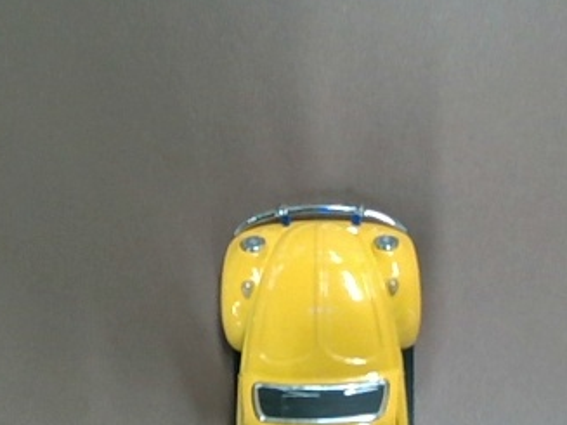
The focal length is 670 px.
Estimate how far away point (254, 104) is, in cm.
16.6
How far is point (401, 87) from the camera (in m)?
0.169
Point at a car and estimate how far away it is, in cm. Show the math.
Pixel: (321, 278)
Edge pixels: (236, 424), (410, 424)
Span in pixels = 410 − 236 = 174 px
Real span ≈ 3.9 cm
Depth = focal length × real span ÷ span in pixels = 670 × 3.9 ÷ 174 = 15.0 cm
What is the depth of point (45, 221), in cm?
16.5
